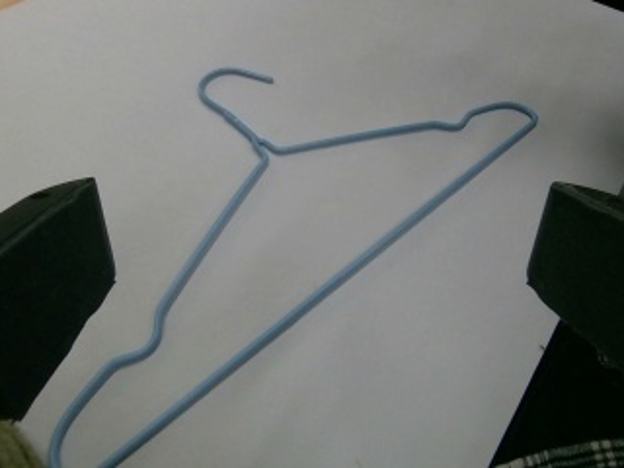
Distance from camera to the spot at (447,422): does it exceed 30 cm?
No

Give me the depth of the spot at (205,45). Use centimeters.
About 36.1 cm from the camera.

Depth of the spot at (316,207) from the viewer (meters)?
The camera is 0.281 m from the spot at (316,207).

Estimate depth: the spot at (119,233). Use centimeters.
25.6 cm.

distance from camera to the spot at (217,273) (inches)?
About 9.8 in.

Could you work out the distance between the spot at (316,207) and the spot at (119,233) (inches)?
The distance is about 4.9 in.

